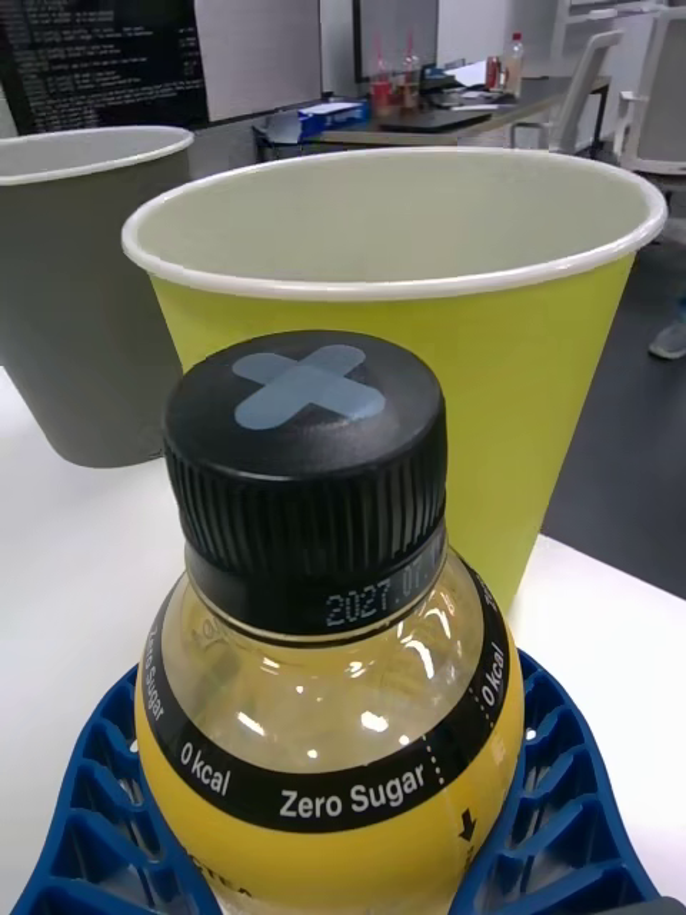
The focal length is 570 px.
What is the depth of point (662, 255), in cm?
281.1
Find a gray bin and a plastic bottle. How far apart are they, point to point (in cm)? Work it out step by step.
Gray bin: pixel (92, 348), depth ~ 40.6 cm
Plastic bottle: pixel (515, 55), depth ~ 222.2 cm
Difference in the image plane ~ 178.5 cm
Depth difference = 222.2 - 40.6 = 181.6 cm
Straight-line distance = sqrt(difference in the image plane**2 + depth difference**2) = sqrt(178.5**2 + 181.6**2) = 254.6 cm
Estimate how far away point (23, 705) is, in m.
0.31
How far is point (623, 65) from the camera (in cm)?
307.4
